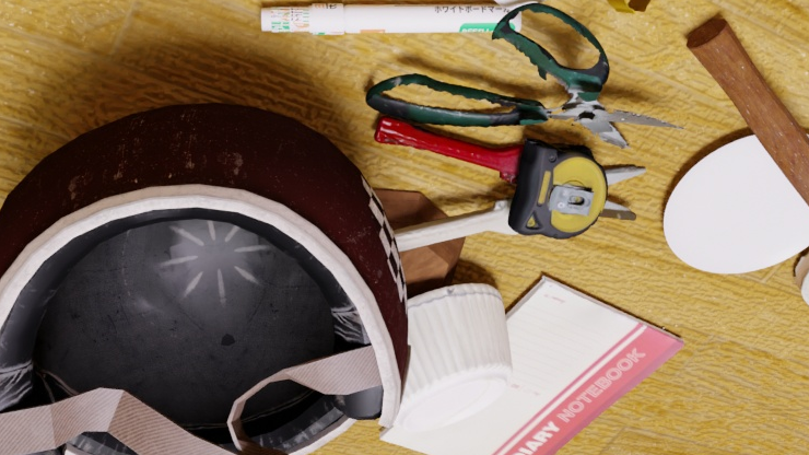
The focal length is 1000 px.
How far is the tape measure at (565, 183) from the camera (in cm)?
63.9
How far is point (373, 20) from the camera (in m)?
0.560
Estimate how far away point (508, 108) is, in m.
0.595
